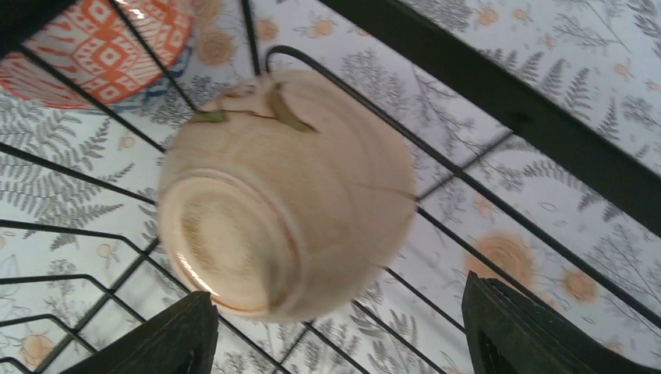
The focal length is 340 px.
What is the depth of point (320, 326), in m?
0.21
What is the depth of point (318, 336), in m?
0.21
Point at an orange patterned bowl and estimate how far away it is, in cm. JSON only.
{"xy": [86, 43], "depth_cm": 22.5}
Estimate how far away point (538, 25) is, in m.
0.26
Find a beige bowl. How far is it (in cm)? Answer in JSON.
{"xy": [288, 185], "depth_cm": 10.9}
